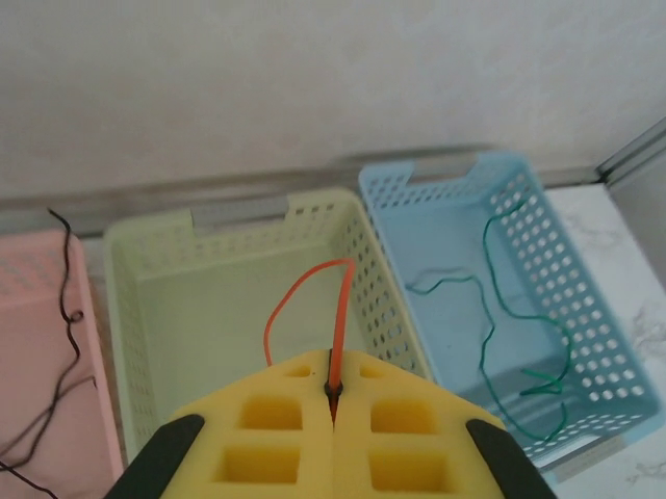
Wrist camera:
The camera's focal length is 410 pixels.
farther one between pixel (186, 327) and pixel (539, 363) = pixel (539, 363)
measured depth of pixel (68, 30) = 8.8 inches
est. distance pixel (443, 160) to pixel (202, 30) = 10.2 inches
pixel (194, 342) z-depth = 13.9 inches
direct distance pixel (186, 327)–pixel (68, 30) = 9.2 inches
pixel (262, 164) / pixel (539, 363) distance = 14.1 inches
